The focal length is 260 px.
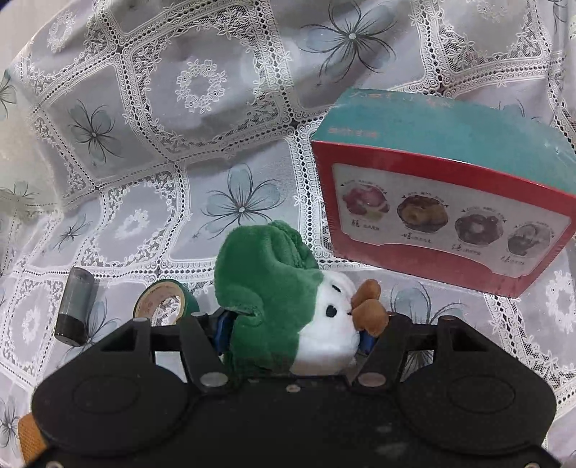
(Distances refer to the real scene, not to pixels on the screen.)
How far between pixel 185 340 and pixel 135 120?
8.13 inches

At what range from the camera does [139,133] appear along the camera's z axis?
199 millimetres

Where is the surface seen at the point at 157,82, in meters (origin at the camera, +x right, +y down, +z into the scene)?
(-0.113, -0.127, 0.173)

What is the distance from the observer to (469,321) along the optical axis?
0.133 meters

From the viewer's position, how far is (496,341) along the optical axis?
11.9 cm

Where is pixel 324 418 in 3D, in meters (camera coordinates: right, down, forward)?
(0.006, 0.037, 0.046)

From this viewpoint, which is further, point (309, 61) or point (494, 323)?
point (309, 61)

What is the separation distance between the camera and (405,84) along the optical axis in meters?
0.155

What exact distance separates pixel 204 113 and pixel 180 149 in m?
0.046

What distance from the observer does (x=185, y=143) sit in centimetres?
21.2

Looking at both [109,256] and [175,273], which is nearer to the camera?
[175,273]

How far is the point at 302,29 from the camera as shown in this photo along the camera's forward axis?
0.156 metres

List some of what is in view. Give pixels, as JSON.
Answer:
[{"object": "lace tablecloth", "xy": [180, 151]}]

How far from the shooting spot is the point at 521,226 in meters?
0.092

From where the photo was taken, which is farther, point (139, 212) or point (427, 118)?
point (139, 212)

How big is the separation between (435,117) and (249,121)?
0.476 ft

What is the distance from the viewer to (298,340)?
97 mm

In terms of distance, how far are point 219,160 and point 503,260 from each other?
0.233 m
